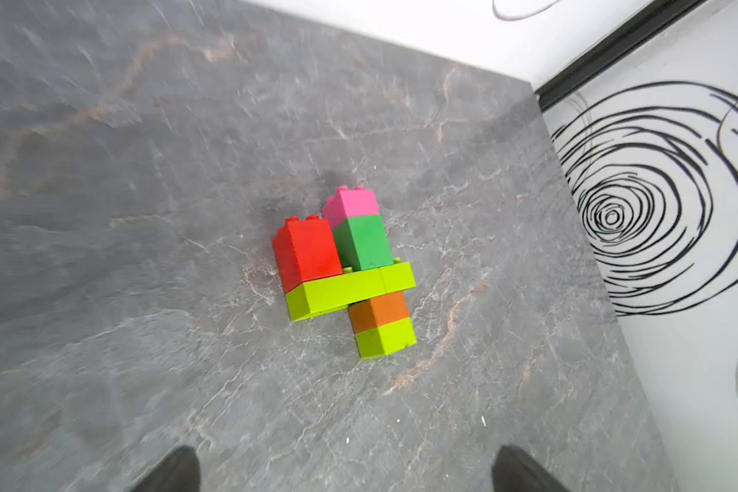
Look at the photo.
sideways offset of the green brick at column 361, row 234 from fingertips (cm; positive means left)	-1
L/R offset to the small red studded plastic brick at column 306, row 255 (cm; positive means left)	3
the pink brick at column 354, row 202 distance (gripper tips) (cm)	19
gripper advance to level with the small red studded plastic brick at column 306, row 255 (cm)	15
